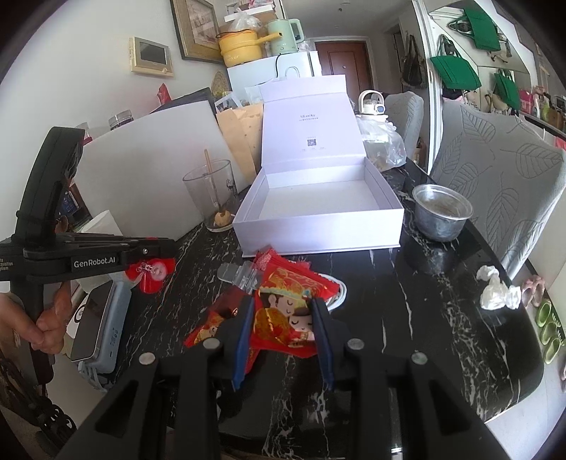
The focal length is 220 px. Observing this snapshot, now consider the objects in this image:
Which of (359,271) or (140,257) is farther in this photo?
(359,271)

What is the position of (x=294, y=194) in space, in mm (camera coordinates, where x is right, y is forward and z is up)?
(25, 432, 102)

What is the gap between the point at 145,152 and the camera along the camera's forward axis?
305 mm

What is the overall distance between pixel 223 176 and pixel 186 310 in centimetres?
20.7

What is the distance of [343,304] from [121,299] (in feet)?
1.018

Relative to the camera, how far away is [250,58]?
856mm

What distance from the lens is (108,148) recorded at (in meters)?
0.244

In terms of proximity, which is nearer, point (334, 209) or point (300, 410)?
point (300, 410)

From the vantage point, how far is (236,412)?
147mm

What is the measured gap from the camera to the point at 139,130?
0.282 m

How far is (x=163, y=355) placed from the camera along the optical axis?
0.201 m

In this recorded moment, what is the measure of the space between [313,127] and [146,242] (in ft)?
1.404

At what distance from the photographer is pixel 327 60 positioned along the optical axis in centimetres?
277.7

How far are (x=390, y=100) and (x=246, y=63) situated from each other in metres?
0.781

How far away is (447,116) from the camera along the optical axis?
0.401m

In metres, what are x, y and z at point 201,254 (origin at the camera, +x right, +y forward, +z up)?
(-0.131, 0.338, -0.017)

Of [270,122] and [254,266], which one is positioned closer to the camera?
[254,266]

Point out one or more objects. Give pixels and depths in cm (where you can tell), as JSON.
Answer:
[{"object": "metal bowl", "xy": [442, 212]}, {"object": "open white box", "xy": [318, 202], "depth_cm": 38.9}, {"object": "stick", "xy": [208, 163], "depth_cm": 36.7}, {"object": "cartoon couple", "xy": [287, 283], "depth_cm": 12.6}, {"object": "black marble table", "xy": [407, 318], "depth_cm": 18.7}]
